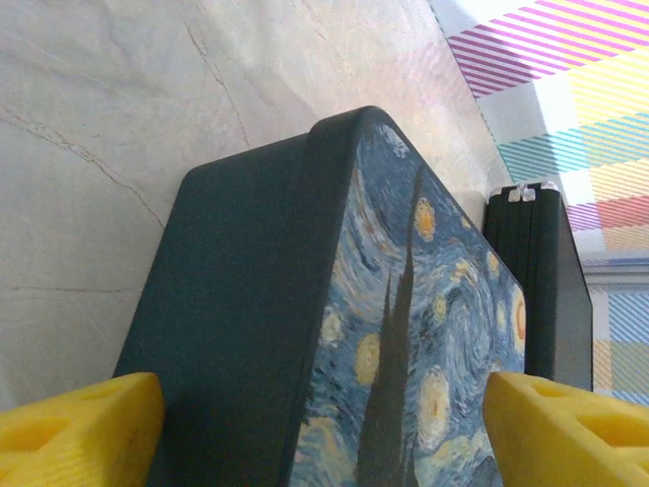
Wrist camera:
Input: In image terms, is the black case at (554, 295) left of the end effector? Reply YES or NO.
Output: NO
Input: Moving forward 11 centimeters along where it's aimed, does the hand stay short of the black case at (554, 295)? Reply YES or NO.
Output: YES
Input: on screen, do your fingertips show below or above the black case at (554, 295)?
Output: below
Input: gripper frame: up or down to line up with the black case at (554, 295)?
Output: down
